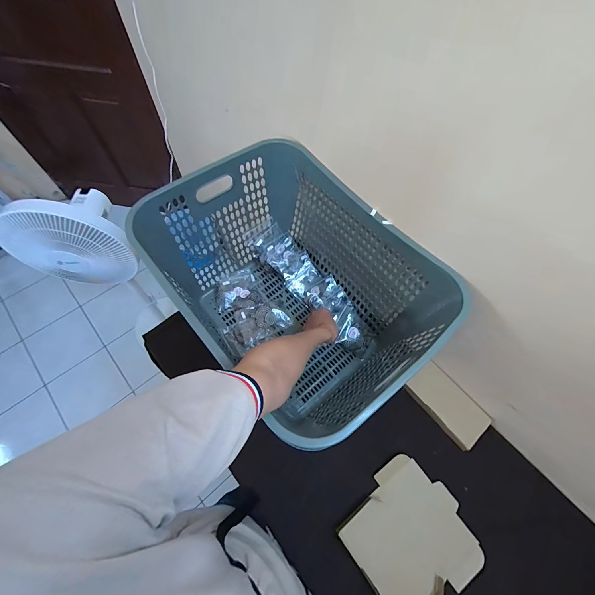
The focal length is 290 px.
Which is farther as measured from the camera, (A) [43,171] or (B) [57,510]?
(A) [43,171]

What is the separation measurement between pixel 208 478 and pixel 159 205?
526 mm

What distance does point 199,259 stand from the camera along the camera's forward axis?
78.6cm

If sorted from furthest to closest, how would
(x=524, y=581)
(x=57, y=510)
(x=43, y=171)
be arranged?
(x=43, y=171)
(x=524, y=581)
(x=57, y=510)

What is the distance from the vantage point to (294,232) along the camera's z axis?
0.874 metres

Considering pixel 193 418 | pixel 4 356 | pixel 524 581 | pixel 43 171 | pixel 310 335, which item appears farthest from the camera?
pixel 43 171

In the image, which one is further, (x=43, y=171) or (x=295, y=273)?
(x=43, y=171)

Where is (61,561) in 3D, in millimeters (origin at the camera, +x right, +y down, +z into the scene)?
(-111, 125, 139)

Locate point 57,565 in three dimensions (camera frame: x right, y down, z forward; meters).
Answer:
(-0.112, 0.125, 0.138)

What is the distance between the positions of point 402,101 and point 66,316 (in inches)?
79.88

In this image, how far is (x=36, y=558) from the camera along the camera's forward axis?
134mm

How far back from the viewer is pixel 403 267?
642 millimetres

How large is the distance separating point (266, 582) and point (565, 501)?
27.01 inches

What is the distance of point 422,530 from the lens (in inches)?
25.18

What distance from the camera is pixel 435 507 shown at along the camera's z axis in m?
0.658

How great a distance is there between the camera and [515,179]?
0.649 meters

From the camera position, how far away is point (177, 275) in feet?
2.497

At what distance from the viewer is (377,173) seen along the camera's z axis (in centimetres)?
71.8

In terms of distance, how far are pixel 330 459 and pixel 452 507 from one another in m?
0.283

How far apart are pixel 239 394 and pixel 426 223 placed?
64.9 centimetres

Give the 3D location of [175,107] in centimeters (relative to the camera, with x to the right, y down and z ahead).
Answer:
(-44.4, -69.3, 107.5)

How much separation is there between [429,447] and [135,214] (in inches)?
32.54
